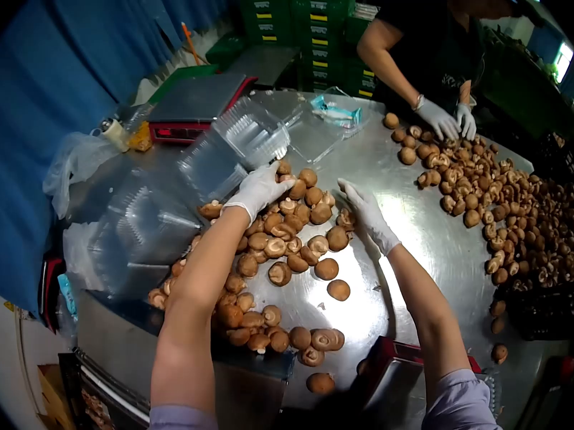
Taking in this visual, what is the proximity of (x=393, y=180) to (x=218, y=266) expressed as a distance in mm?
485

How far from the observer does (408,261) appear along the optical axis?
1.116 feet

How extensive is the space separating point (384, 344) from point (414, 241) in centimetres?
25.5

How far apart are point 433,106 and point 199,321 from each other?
0.742m

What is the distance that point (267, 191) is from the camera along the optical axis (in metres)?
0.396

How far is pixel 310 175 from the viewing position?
523 millimetres

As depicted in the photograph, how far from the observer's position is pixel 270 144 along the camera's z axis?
0.490 metres

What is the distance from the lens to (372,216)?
0.403 metres

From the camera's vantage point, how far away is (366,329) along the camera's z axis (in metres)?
0.417

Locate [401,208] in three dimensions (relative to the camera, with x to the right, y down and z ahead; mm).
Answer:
(289, -18, 501)

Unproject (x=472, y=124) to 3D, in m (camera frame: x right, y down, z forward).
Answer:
(0.634, -0.312, 0.502)

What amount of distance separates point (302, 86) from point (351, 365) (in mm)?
1743

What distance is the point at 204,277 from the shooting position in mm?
254

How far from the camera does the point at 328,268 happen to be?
1.438 feet

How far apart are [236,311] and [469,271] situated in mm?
581

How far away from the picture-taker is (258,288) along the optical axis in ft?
1.522

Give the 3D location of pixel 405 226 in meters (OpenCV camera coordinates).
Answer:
(0.292, 0.027, 0.488)

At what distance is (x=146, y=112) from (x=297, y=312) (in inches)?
30.72
